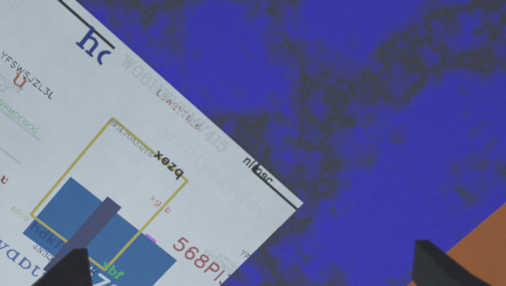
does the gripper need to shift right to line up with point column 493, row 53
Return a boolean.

True

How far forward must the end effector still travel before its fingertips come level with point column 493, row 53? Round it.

Roughly 0.07 m.

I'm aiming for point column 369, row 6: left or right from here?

Right.

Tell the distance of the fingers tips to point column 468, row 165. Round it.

Roughly 0.13 m.

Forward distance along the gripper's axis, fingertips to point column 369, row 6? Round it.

Roughly 0.07 m.

